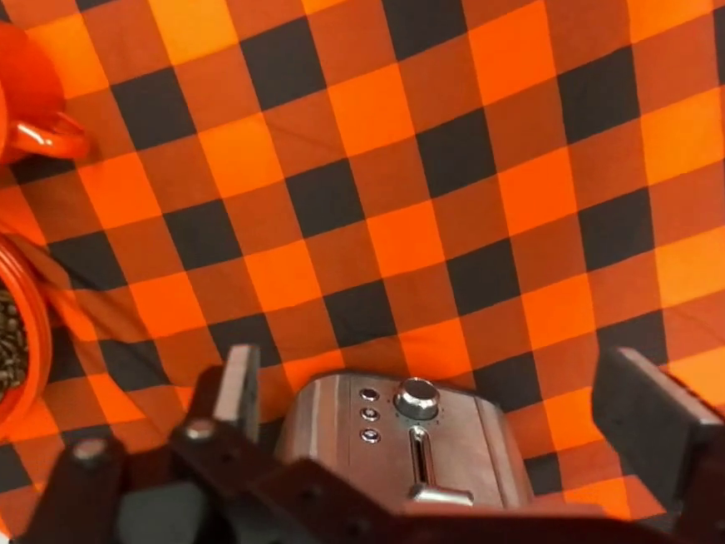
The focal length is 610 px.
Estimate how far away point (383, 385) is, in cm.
38.8
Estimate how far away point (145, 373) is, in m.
0.419
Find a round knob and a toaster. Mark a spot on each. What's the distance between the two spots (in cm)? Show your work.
Round knob: at (416, 392), depth ~ 36.6 cm
Toaster: at (405, 435), depth ~ 35.0 cm
Offset in the image plane ~ 2.4 cm
Depth offset = 36.6 - 35.0 = 1.6 cm
Distance = sqrt(offset in the image plane**2 + depth offset**2) = sqrt(2.4**2 + 1.6**2) = 2.9 cm
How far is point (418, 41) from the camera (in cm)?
33.3
